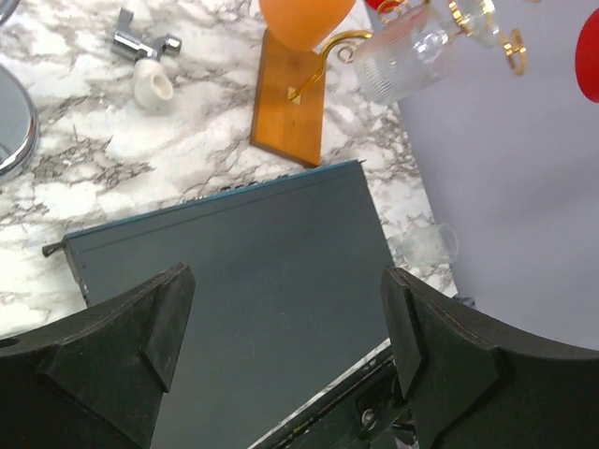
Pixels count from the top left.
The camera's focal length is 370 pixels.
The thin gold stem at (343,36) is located 41.5 centimetres from the end effector's fingertips.
